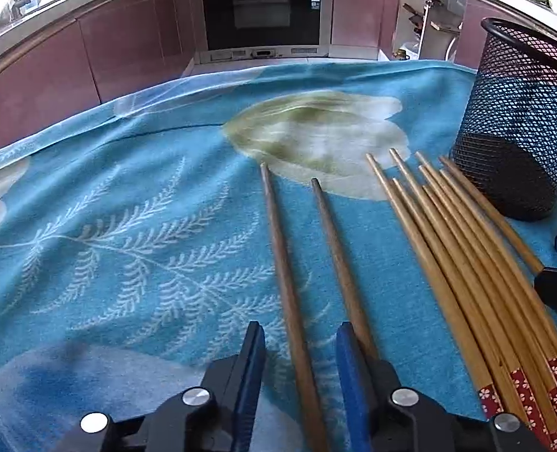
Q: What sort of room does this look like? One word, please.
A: Kitchen
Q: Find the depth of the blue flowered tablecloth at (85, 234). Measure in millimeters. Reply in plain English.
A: Roughly 166 millimeters.
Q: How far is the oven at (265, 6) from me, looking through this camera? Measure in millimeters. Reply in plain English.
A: 1951 millimeters or so.
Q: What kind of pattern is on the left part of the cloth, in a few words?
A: Pale leafy sprigs
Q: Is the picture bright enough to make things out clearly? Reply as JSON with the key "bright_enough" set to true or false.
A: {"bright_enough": true}
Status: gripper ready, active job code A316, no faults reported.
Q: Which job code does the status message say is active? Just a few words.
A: Job code A316
